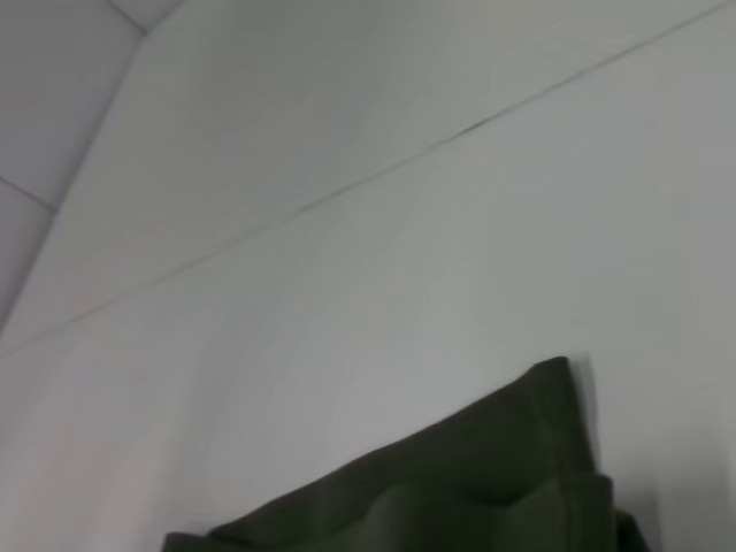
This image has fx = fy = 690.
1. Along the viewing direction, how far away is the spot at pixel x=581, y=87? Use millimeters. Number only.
360
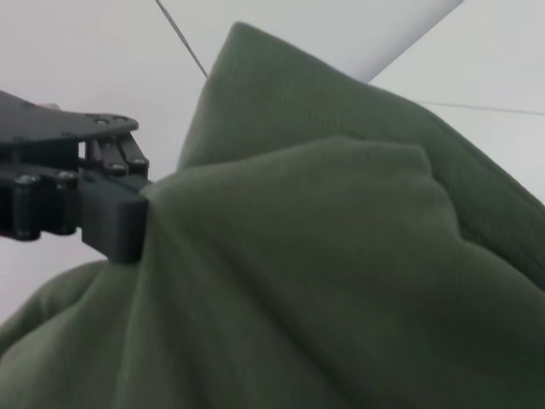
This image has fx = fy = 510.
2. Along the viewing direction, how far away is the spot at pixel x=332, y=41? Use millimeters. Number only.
732
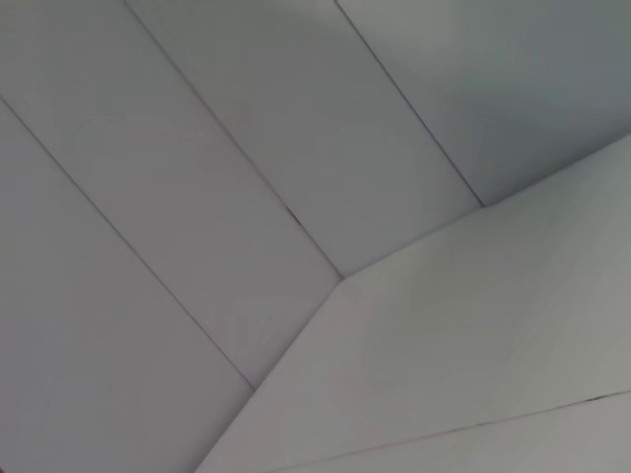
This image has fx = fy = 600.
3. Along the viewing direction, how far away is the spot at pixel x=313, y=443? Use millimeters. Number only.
766
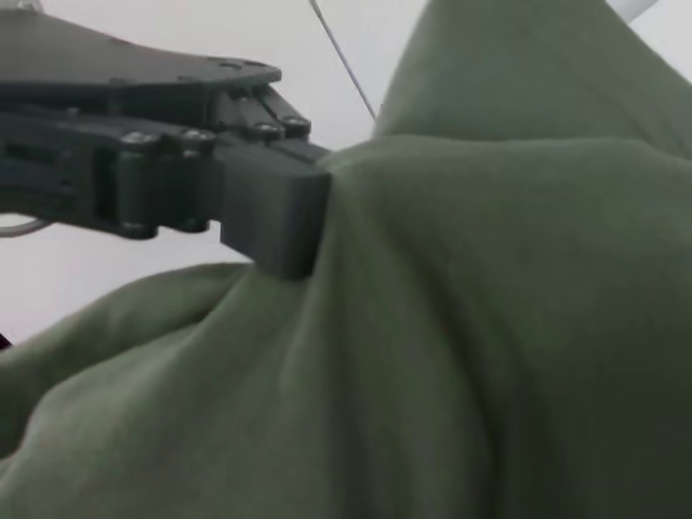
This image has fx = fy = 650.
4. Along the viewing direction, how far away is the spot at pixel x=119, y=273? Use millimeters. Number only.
628
